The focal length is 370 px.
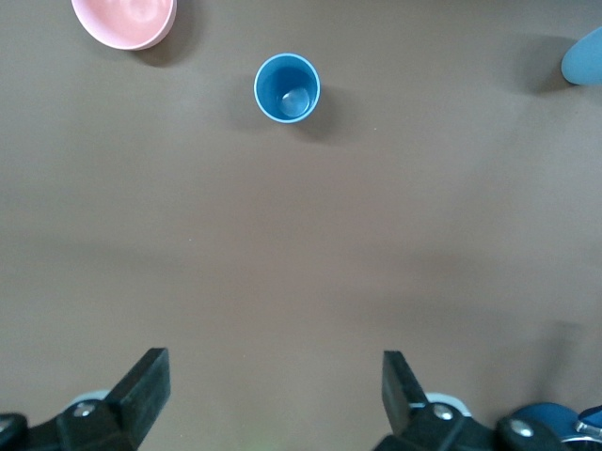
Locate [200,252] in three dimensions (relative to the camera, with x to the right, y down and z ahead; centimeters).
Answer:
(-16.7, 4.1, 59.3)

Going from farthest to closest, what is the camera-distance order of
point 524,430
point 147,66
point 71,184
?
point 71,184 → point 147,66 → point 524,430

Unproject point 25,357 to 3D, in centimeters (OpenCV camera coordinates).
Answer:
(-50.2, 23.6, 65.2)

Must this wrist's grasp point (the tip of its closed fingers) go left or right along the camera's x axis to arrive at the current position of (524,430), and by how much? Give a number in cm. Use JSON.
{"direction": "right", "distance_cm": 6.8}

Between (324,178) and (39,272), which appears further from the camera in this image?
(39,272)

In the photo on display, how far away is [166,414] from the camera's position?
0.67 m

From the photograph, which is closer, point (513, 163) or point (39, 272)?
point (513, 163)

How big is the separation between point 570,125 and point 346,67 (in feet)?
1.10

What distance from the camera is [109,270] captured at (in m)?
0.61

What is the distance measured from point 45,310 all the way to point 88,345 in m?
0.10

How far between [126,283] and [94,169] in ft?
0.63

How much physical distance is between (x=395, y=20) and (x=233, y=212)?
1.200ft

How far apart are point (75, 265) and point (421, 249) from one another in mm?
573

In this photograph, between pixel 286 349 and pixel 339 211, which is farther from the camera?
pixel 286 349

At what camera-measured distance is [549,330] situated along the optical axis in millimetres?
594

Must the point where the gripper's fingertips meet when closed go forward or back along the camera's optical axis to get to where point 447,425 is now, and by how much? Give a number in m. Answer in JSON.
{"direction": "back", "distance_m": 0.066}

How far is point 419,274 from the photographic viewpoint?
58.3 centimetres

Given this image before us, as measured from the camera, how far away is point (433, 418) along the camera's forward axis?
0.331ft

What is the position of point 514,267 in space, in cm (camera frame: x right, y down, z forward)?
(33.4, 6.4, 57.4)

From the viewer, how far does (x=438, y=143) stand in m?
0.54

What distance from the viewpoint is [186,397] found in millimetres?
655

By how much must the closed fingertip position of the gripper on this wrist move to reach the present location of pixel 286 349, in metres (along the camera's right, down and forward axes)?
(-0.018, 0.150, 0.460)

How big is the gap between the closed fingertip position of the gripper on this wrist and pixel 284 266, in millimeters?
428

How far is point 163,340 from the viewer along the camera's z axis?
0.63 metres

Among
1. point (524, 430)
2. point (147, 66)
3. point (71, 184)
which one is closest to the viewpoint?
point (524, 430)

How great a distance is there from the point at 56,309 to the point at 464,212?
0.70 meters

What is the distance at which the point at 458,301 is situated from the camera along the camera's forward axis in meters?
0.59
